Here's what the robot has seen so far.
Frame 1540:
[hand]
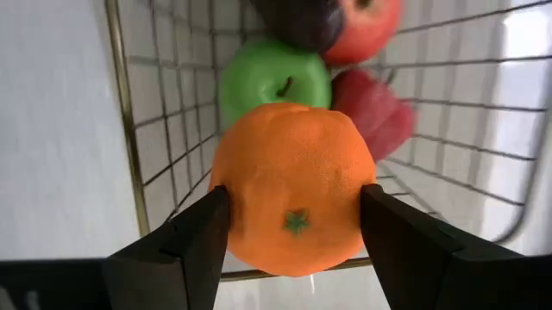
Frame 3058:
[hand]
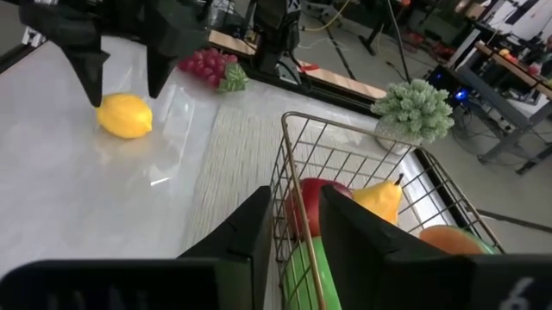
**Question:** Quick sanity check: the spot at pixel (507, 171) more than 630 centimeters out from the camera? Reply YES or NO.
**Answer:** NO.

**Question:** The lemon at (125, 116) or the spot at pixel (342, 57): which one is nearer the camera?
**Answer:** The lemon at (125, 116).

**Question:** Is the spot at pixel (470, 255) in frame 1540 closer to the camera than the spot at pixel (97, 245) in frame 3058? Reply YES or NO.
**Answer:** YES.

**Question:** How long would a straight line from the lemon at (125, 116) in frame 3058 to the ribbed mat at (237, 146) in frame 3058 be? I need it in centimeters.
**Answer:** ~15.4 centimeters.

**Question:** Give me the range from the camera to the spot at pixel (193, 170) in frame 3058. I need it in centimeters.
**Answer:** ~35.7 centimeters.

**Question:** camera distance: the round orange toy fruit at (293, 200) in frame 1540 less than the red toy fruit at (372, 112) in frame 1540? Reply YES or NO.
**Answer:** YES.

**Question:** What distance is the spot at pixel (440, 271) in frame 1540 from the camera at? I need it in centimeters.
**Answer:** ~6.2 centimeters.

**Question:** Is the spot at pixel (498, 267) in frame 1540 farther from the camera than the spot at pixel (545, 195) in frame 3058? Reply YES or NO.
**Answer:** NO.

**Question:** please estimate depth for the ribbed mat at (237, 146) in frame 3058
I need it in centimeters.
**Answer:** ~41.9 centimeters.

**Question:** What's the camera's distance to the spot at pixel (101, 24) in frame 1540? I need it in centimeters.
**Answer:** ~22.2 centimeters.

